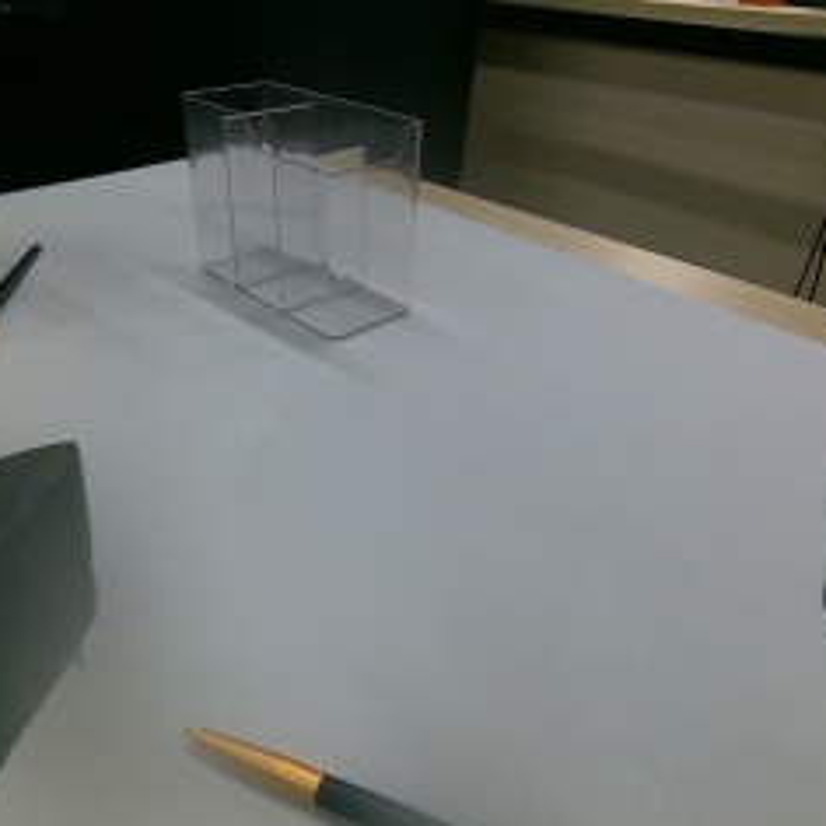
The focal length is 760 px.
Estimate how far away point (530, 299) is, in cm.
43.1
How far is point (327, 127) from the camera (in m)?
0.402
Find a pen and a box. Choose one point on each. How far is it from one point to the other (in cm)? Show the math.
Pen: at (330, 792), depth ≈ 18.0 cm
Box: at (288, 201), depth ≈ 36.3 cm
Difference in the image plane ≈ 19.6 cm
Depth difference = 36.3 - 18.0 = 18.3 cm
Total distance = sqrt(difference in the image plane^2 + depth difference^2) = sqrt(19.6^2 + 18.3^2) = 26.8 cm
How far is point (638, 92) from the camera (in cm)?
147.7
